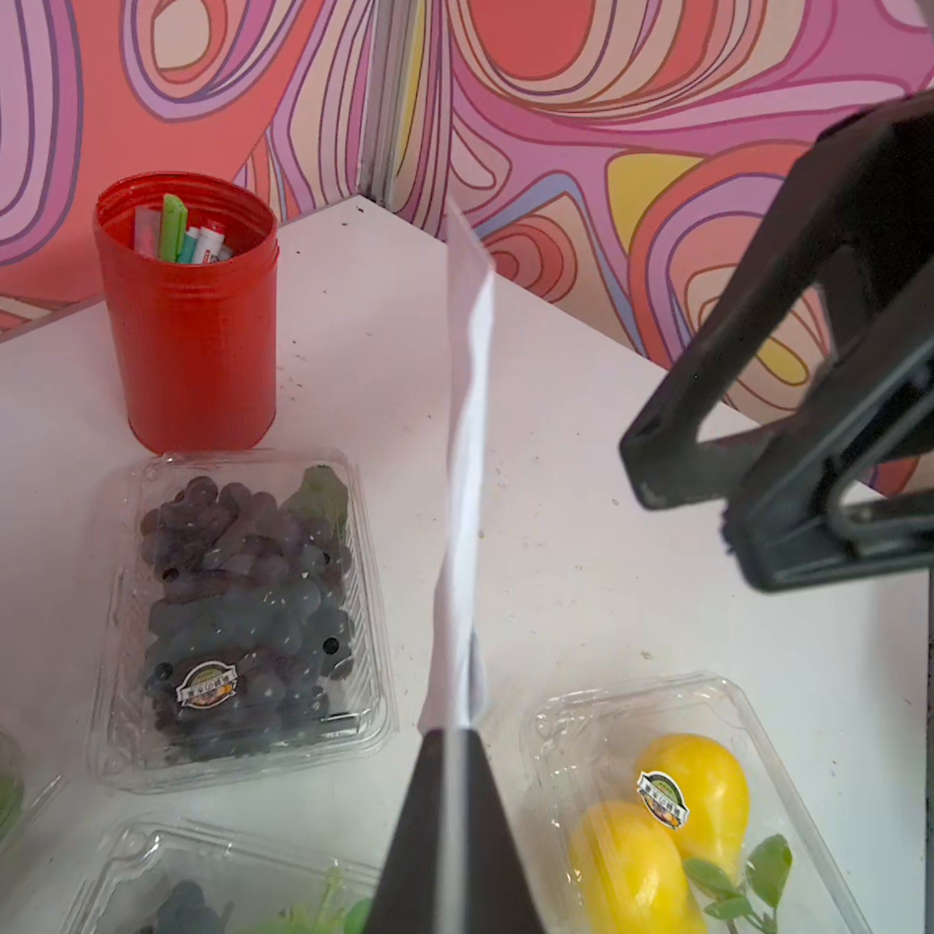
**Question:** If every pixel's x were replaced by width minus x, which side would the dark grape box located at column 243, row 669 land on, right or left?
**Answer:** right

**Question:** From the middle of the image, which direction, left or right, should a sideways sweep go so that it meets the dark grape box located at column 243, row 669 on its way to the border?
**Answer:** left

